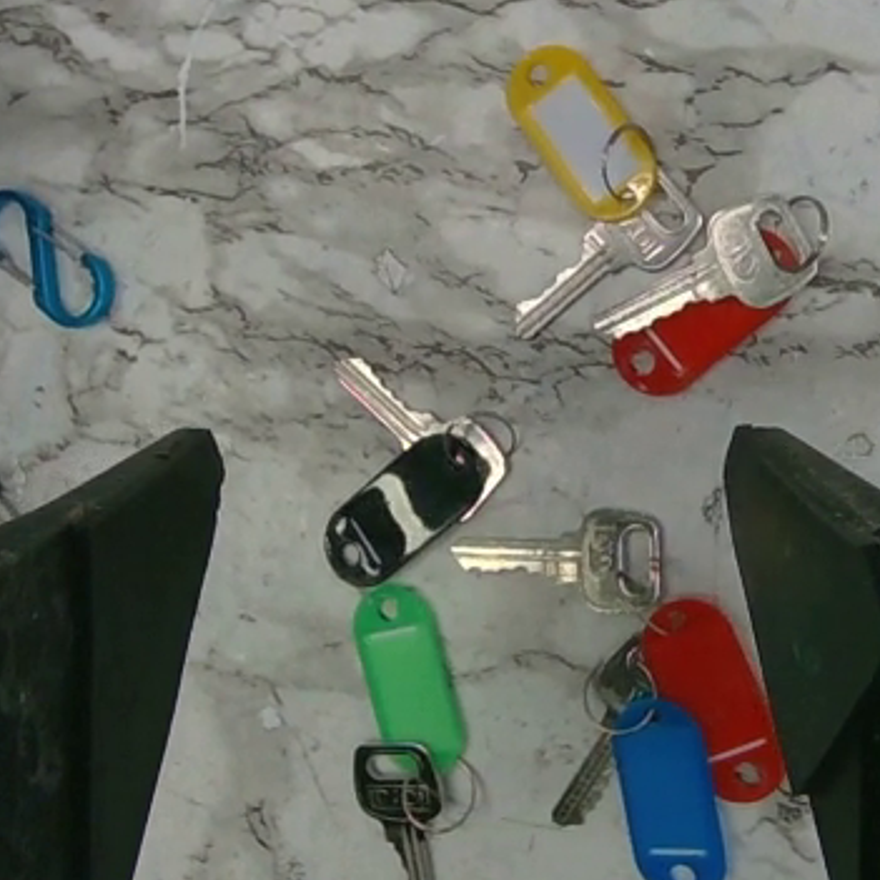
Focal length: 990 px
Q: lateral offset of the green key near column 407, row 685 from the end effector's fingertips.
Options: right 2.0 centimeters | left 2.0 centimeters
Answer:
left 2.0 centimeters
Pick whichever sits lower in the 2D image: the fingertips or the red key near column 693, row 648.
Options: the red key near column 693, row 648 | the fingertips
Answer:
the red key near column 693, row 648
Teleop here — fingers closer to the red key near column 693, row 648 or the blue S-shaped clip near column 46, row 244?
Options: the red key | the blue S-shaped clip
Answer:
the red key
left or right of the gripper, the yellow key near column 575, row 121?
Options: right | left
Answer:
right
